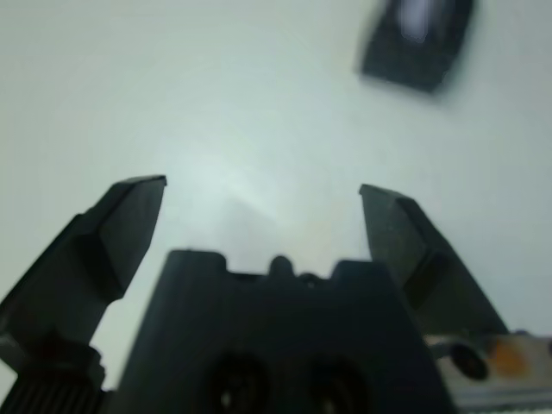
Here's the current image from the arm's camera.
| distance camera to the lid at (417,39) (cm) | 14.3 |
| the spot at (535,26) depth from viewpoint (cm) | 16.6 |
| the spot at (332,235) distance from lens (cm) | 13.8 |
| nearest pick (the spot at (51,24), the spot at (444,161)) | spot at (444,161) |
| proximity winner the spot at (452,103) vs the spot at (71,25) | spot at (452,103) |
| range to the spot at (49,47) (cm) | 22.3 |
